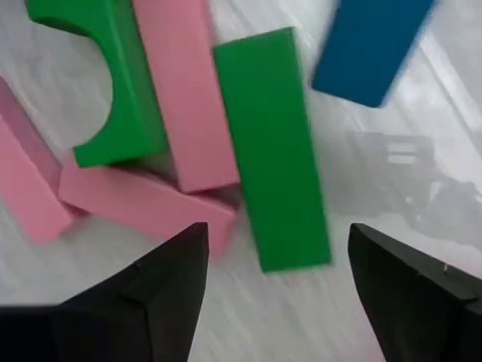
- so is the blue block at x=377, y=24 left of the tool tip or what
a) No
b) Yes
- a)
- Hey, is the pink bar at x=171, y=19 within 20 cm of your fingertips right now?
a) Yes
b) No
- a)
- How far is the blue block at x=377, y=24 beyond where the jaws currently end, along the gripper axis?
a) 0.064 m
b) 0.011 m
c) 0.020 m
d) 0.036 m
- d)
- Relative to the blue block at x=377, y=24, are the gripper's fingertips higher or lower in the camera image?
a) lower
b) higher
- a)
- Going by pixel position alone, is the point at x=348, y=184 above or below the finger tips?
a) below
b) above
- b)
